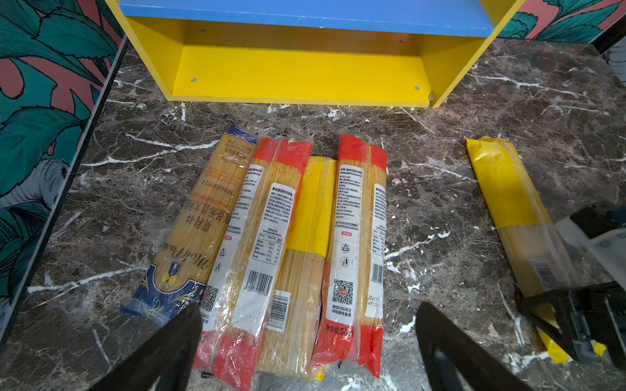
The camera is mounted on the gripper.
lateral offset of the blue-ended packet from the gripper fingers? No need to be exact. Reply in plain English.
Around 136 millimetres to the left.
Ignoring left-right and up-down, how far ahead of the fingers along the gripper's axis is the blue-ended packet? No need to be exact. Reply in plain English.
That'd be 171 millimetres.
